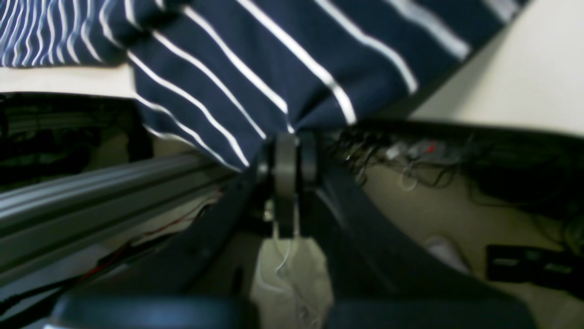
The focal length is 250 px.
If I drew a straight line from the point at (462, 79) to the table seen at (524, 82), how long would it be? I need it in centimetres. ~2.7 cm
The point at (526, 53) from the point at (370, 225), distance? I need it in centimetres. Around 12.8 cm, point to point.
In this image, is the point at (370, 225) over 13 cm away from the camera? Answer yes or no. no
Depth reading at the point at (9, 78)? I need it in centimetres. 31.9 cm from the camera.
The point at (487, 56) is how far from the camera? I need it in centimetres. 12.5 cm or so.
What depth does the camera see the table seen at (524, 82) at? I need it in centimetres. I'd estimate 12.3 cm.
Can you tell how far the point at (534, 71) is from the camera? I need it in centimetres. Roughly 12.0 cm.
Find the depth of the point at (462, 79). I need it in centimetres. About 13.2 cm.
